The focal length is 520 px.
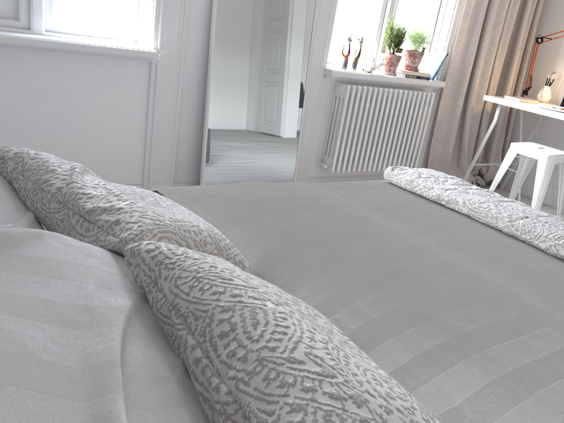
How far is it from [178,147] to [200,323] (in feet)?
8.24

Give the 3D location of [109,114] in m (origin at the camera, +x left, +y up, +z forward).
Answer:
(0.91, 0.52, 2.75)

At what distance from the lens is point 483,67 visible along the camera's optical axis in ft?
13.0

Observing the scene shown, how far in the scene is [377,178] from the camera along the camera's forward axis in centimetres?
397

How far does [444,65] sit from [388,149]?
802 mm

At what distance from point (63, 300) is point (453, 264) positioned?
0.85 m

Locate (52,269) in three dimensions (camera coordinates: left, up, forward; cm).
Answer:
(31, -8, 70)

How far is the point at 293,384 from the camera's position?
51cm

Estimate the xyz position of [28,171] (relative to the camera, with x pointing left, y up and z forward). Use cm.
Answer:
(50, 8, 104)

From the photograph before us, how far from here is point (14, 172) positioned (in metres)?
1.05

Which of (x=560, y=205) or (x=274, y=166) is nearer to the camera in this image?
(x=274, y=166)

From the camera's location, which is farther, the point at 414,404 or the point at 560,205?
the point at 560,205

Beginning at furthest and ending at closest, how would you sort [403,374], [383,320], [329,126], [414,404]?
1. [329,126]
2. [383,320]
3. [403,374]
4. [414,404]

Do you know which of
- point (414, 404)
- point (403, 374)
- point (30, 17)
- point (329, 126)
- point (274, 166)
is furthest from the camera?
point (329, 126)

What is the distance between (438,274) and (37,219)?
32.6 inches

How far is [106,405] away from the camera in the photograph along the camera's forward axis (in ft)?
1.70

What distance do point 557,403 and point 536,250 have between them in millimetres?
801

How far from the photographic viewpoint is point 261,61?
3.02 meters

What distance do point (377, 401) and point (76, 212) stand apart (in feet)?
2.12

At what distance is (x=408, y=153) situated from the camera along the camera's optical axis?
3.89 metres

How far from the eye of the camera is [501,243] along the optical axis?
1.51m

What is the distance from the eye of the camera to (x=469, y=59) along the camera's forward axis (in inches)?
151

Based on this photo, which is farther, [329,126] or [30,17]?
[329,126]
